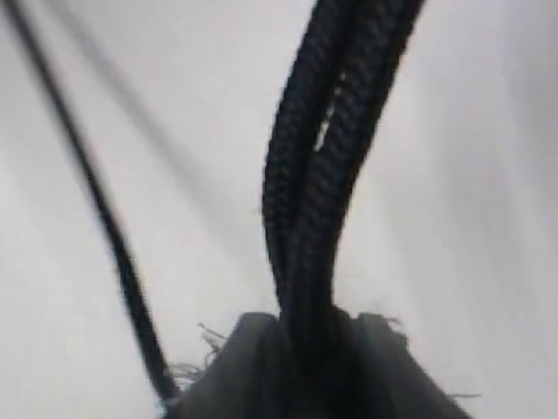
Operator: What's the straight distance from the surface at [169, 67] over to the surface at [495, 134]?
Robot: 5 inches
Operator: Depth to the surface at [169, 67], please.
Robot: 9 inches
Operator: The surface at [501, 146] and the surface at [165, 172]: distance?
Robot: 5 inches
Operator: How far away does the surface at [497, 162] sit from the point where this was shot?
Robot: 7 inches
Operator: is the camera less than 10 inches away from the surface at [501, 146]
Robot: yes
